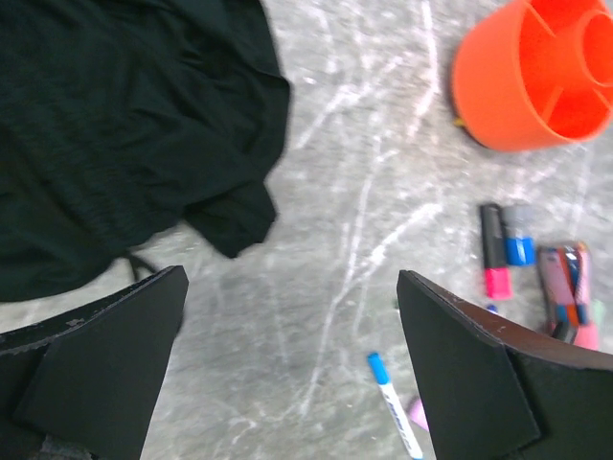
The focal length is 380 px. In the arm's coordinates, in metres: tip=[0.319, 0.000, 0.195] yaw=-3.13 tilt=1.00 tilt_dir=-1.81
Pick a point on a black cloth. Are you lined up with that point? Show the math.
Black cloth: at (144, 107)
Going straight down, the gripper lands at: (223, 267)
Error right in the picture ≈ -0.064 m
Error up in the picture ≈ 0.107 m
Picture right, in the arm's axes = (cos(yaw), sin(yaw)) = (cos(-3.13), sin(-3.13)) = (-1.000, -0.012)
Picture up, in the arm's axes = (-sin(yaw), cos(yaw)) = (0.012, -1.000)
Move = error right × picture right + error up × picture up = -0.064 × (-1.000, -0.012) + 0.107 × (0.012, -1.000) = (0.065, -0.106) m
New position = tip + move = (0.319, 0.000) + (0.065, -0.106) = (0.384, -0.106) m
Length of the move = √(0.065² + (-0.106)²) = 0.124 m
Lined up (within 0.02 m)? 0.124 ≥ 0.02, so no
